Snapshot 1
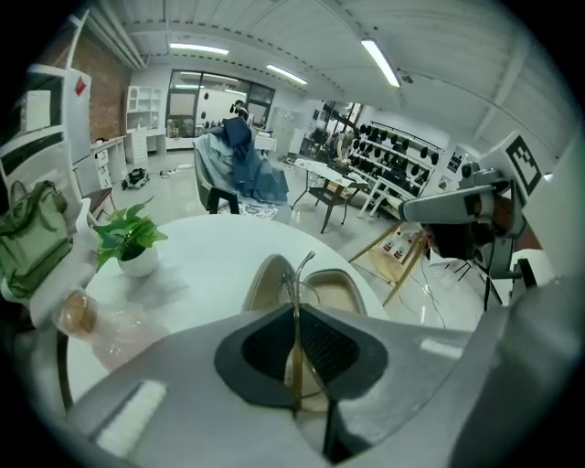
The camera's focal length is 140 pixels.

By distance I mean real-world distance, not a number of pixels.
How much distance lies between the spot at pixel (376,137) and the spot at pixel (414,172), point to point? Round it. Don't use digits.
four feet

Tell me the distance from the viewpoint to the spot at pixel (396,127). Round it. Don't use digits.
nine feet

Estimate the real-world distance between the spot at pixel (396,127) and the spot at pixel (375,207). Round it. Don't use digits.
ten feet

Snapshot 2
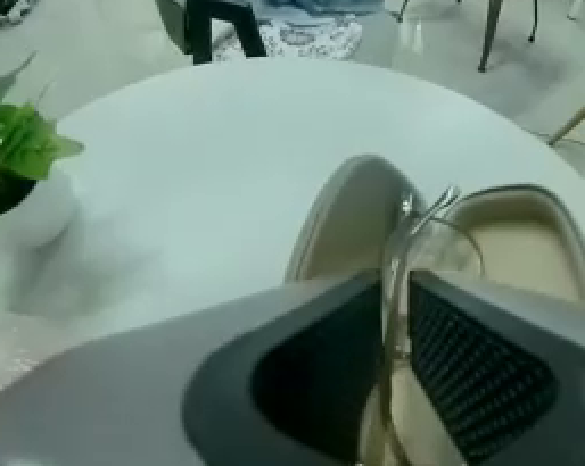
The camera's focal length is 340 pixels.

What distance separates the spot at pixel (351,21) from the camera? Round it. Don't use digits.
two feet

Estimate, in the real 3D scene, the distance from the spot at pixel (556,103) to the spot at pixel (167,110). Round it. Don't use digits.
five feet

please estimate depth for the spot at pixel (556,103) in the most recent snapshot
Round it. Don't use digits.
four feet

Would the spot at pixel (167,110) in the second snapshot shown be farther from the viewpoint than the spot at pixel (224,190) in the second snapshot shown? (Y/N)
Y

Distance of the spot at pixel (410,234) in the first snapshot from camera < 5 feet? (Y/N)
Y

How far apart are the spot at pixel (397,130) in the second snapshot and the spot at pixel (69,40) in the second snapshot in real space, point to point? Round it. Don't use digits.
six feet

